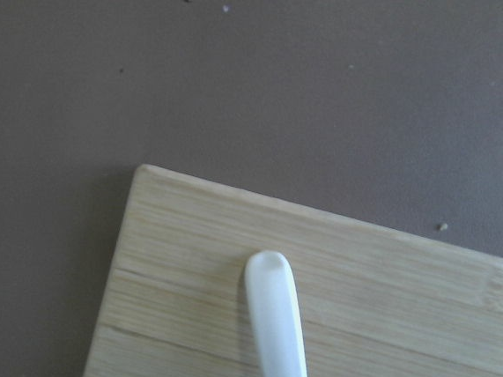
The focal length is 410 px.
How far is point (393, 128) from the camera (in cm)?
16.4
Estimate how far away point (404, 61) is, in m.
0.16
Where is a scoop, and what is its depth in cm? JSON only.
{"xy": [269, 277], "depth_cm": 14.2}
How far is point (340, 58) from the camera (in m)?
0.16
